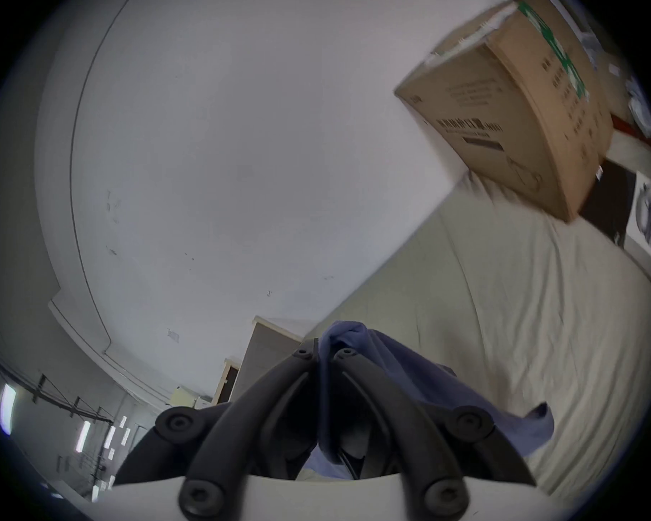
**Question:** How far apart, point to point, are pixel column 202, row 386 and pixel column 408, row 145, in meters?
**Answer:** 3.759 m

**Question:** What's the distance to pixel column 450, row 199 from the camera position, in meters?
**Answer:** 0.810 m

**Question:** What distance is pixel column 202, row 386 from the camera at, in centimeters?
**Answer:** 241.0 cm

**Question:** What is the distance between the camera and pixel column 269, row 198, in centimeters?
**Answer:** 91.3 cm

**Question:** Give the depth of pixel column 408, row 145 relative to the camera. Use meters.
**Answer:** 0.751 m

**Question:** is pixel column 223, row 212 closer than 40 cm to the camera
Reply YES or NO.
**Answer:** NO

